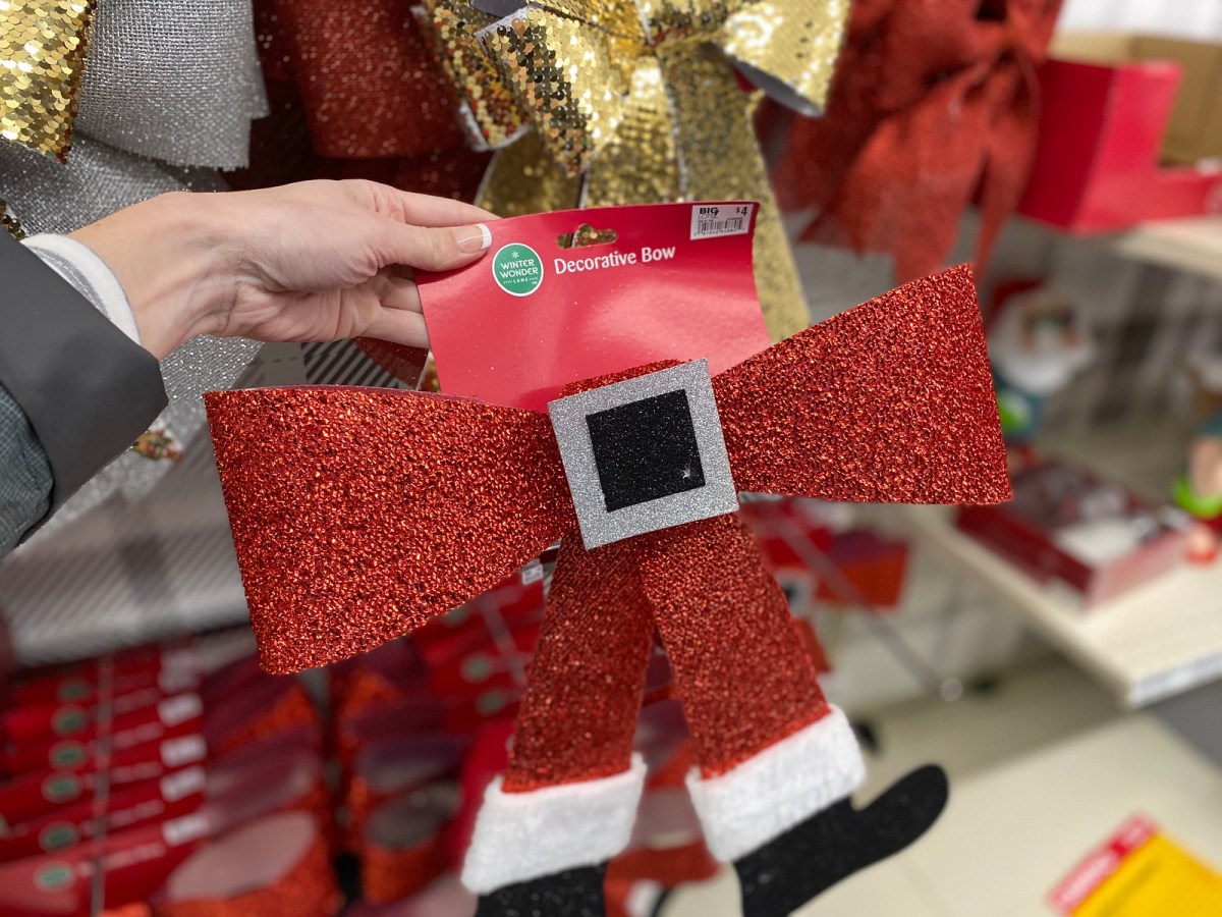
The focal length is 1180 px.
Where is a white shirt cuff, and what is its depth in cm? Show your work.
Location: (87, 277)
Edges: (41, 233), (140, 330)
Apparent size = sqrt((140 - 41)^2 + (330 - 233)^2) = 139 px
Actual size ≈ 5.0 cm
Distance from the camera = focal length * actual size / apparent size = 1180 * 5.0 / 139 = 42.4 cm
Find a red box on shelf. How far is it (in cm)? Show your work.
Location: (1077, 531)
Edges: (960, 508), (1183, 552)
Apparent size = sqrt((1183 - 960)^2 + (552 - 508)^2) = 227 px
Actual size ≈ 18.4 cm
Distance from the camera = focal length * actual size / apparent size = 1180 * 18.4 / 227 = 95.6 cm
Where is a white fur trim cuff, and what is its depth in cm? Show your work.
Location: (550, 827)
Edges: (464, 862), (643, 789)
Apparent size = sqrt((643 - 464)^2 + (862 - 789)^2) = 193 px
Actual size ≈ 8.4 cm
Distance from the camera = focal length * actual size / apparent size = 1180 * 8.4 / 193 = 51.4 cm
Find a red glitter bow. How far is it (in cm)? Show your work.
Location: (505, 494)
Edges: (236, 543), (988, 390)
Apparent size = sqrt((988 - 236)^2 + (543 - 390)^2) = 767 px
Actual size ≈ 29.2 cm
Distance from the camera = focal length * actual size / apparent size = 1180 * 29.2 / 767 = 44.9 cm
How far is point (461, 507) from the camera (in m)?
0.443
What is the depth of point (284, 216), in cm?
45.5
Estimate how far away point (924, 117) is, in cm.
66.2
